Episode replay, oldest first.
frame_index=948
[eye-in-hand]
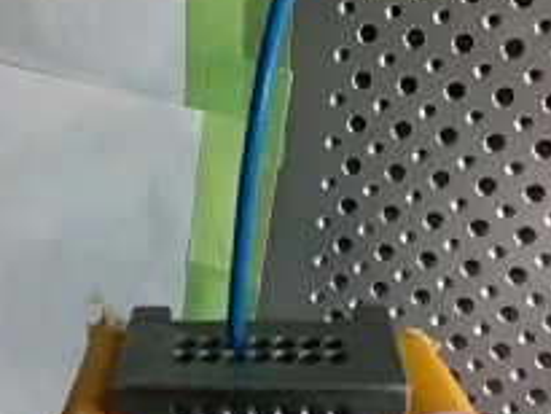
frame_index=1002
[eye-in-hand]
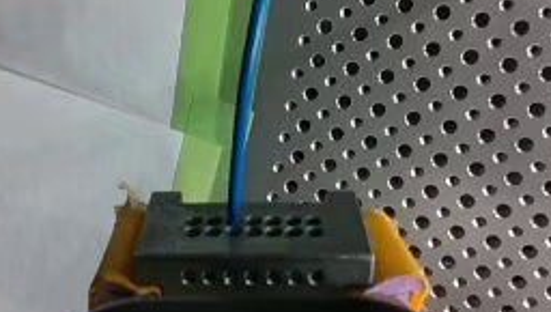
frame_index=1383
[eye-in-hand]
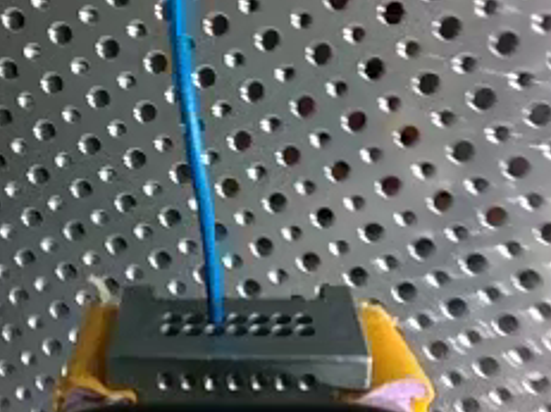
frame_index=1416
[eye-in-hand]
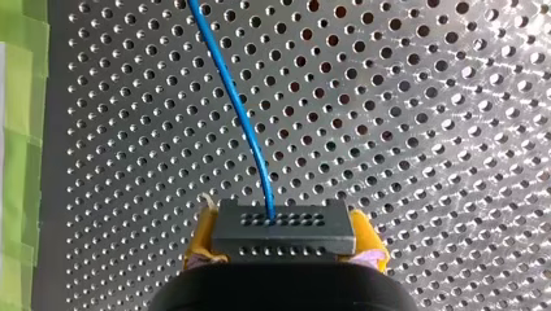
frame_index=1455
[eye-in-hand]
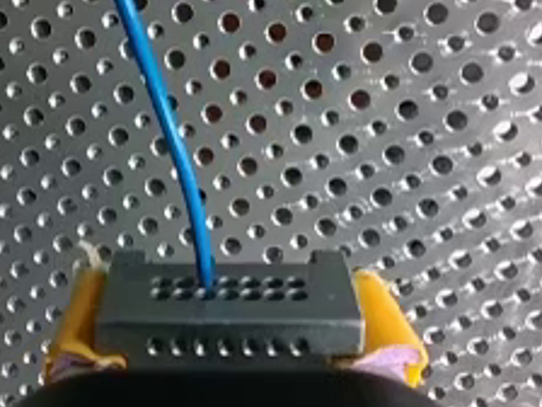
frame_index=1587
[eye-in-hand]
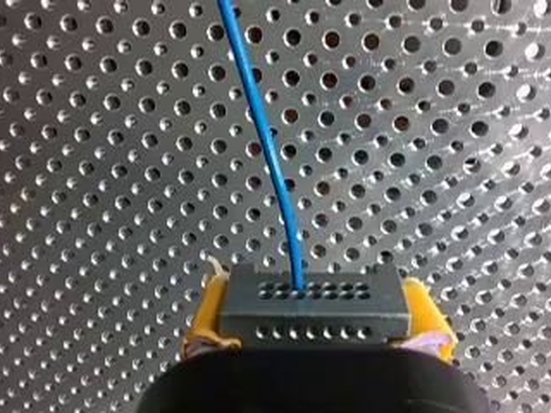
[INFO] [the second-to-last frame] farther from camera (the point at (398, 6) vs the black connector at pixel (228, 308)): The point at (398, 6).
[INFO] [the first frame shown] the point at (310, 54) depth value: 14.4 in.
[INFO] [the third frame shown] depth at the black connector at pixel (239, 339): 4.4 in.
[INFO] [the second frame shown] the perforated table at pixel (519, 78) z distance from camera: 13.9 in.
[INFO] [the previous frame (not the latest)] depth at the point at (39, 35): 12.3 in.
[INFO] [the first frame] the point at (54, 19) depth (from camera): 15.6 in.
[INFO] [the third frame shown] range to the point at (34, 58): 11.3 in.
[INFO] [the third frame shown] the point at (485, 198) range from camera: 10.8 in.
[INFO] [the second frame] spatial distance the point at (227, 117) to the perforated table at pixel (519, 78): 6.6 in.
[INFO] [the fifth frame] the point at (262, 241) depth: 13.3 in.
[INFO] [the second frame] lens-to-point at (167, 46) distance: 15.5 in.
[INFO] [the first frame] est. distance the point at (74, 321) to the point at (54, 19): 6.8 in.
